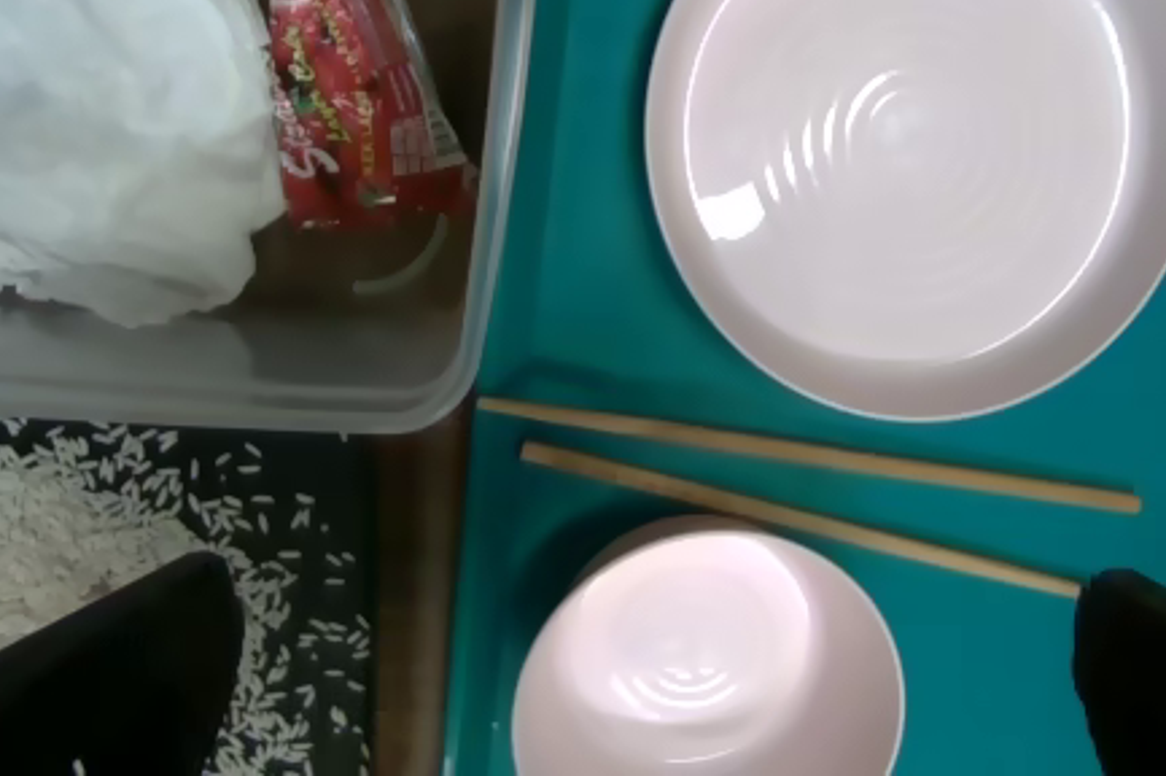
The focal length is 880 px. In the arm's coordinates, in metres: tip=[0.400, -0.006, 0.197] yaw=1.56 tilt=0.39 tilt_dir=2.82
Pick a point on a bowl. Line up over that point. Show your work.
Bowl: pixel (709, 666)
Spot straight below the gripper: (582, 343)
Offset right in the image ≈ 0.045 m
Offset up in the image ≈ -0.115 m
Image right, in the arm's axes = (cos(yaw), sin(yaw)) = (cos(1.56), sin(1.56)) = (0.011, 1.000)
Image up, in the arm's axes = (-sin(yaw), cos(yaw)) = (-1.000, 0.011)
Move = offset right · image right + offset up · image up = 0.045 · (0.011, 1.000) + (-0.115) · (-1.000, 0.011) = (0.115, 0.044) m
Target = tip + move = (0.400, -0.006) + (0.115, 0.044) = (0.515, 0.038) m
Distance to move = √(0.115² + 0.044²) = 0.123 m
Lined up to begin with (within 0.02 m)? 0.123 ≥ 0.02, so no
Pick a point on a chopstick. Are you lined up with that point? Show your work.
Chopstick: pixel (962, 478)
Spot straight below the gripper: (582, 343)
Offset right in the image ≈ 0.136 m
Offset up in the image ≈ -0.050 m
Image right, in the arm's axes = (cos(yaw), sin(yaw)) = (cos(1.56), sin(1.56)) = (0.011, 1.000)
Image up, in the arm's axes = (-sin(yaw), cos(yaw)) = (-1.000, 0.011)
Move = offset right · image right + offset up · image up = 0.136 · (0.011, 1.000) + (-0.050) · (-1.000, 0.011) = (0.051, 0.135) m
Target = tip + move = (0.400, -0.006) + (0.051, 0.135) = (0.451, 0.129) m
Distance to move = √(0.051² + 0.135²) = 0.144 m
Lined up (within 0.02 m)? 0.144 ≥ 0.02, so no
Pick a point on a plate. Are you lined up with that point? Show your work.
Plate: pixel (924, 84)
Spot straight below the gripper: (582, 343)
Offset right in the image ≈ 0.114 m
Offset up in the image ≈ 0.088 m
Image right, in the arm's axes = (cos(yaw), sin(yaw)) = (cos(1.56), sin(1.56)) = (0.011, 1.000)
Image up, in the arm's axes = (-sin(yaw), cos(yaw)) = (-1.000, 0.011)
Move = offset right · image right + offset up · image up = 0.114 · (0.011, 1.000) + 0.088 · (-1.000, 0.011) = (-0.087, 0.115) m
Target = tip + move = (0.400, -0.006) + (-0.087, 0.115) = (0.313, 0.109) m
Distance to move = √((-0.087)² + 0.115²) = 0.144 m
Lined up (within 0.02 m)? 0.144 ≥ 0.02, so no
